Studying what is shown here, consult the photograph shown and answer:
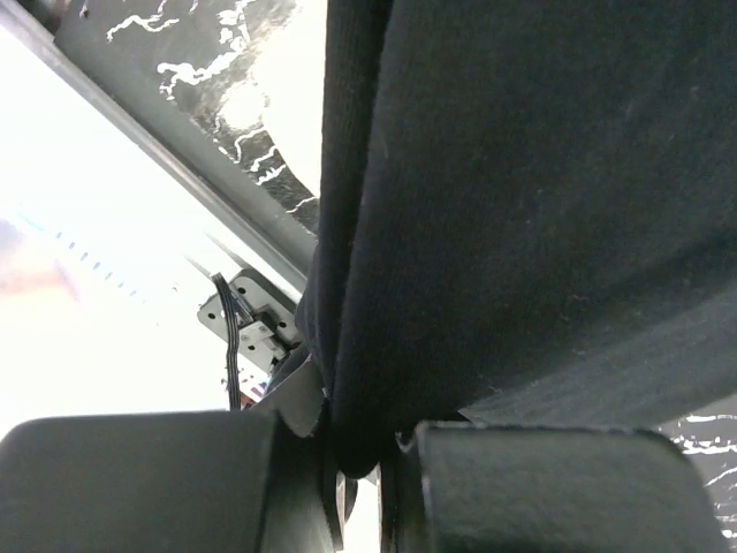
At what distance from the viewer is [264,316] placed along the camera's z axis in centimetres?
33.3

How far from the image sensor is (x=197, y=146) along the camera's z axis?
28.5 cm

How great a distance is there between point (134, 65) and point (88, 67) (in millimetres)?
33

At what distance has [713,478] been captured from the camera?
388mm

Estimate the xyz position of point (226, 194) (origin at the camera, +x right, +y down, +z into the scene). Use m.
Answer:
(-0.098, -0.059, 0.304)

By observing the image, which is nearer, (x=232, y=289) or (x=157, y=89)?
(x=157, y=89)

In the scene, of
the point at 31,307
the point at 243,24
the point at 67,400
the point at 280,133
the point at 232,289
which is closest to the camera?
the point at 243,24

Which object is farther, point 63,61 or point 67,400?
point 67,400

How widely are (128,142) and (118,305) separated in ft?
0.486

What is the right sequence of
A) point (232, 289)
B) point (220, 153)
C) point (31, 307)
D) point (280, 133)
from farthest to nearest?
point (31, 307)
point (232, 289)
point (220, 153)
point (280, 133)

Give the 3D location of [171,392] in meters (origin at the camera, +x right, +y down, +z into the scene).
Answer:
(-0.187, 0.105, 0.419)

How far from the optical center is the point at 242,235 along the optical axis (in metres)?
0.312

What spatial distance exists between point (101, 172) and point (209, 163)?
0.241 feet

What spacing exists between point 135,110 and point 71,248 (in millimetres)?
131

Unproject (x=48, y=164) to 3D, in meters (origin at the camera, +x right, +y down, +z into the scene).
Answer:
(-0.216, -0.078, 0.298)

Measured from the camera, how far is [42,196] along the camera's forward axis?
315mm

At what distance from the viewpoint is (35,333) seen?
398 millimetres

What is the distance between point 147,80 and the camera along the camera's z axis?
26.1 cm

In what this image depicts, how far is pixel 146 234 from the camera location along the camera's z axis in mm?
320

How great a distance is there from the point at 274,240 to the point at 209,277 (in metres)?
0.060

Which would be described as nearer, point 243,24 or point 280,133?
point 243,24

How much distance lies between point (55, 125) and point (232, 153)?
11.5 cm

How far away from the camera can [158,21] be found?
241 millimetres
